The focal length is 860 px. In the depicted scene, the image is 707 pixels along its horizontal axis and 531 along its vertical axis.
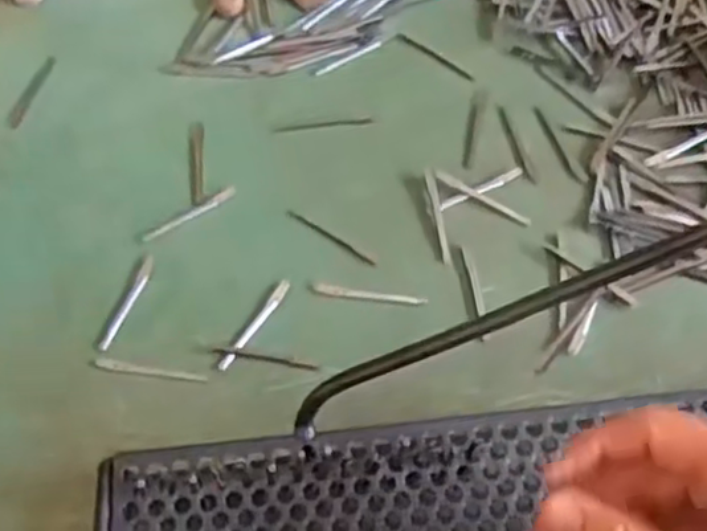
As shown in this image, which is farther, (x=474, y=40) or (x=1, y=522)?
(x=474, y=40)

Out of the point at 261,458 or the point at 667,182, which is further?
the point at 667,182

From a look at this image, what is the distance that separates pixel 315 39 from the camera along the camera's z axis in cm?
63.4

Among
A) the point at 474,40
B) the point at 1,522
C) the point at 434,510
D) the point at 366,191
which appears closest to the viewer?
the point at 434,510

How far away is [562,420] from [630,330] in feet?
0.39

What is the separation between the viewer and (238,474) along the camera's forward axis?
39.1cm

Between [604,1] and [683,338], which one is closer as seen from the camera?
[683,338]

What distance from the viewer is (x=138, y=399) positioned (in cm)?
48.6

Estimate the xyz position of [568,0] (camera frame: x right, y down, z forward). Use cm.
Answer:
(15.5, -19.0, 62.9)

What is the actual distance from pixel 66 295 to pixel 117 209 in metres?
0.07

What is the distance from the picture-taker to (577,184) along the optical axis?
1.803 ft

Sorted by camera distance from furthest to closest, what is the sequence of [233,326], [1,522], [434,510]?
[233,326]
[1,522]
[434,510]

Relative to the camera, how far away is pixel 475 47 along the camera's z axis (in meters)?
0.62

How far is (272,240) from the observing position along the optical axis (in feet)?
1.79

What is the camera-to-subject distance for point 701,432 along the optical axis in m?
0.28

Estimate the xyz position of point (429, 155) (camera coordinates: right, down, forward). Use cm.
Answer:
(5.0, -7.2, 57.0)

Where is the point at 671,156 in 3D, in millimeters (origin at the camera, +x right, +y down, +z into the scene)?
(205, -70, 558)

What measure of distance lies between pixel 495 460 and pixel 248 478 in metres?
0.11

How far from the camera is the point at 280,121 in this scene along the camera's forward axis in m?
0.59

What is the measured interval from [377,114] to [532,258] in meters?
0.15

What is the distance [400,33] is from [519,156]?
0.14 m

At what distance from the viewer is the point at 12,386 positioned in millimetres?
495

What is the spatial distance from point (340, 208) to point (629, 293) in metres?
0.18
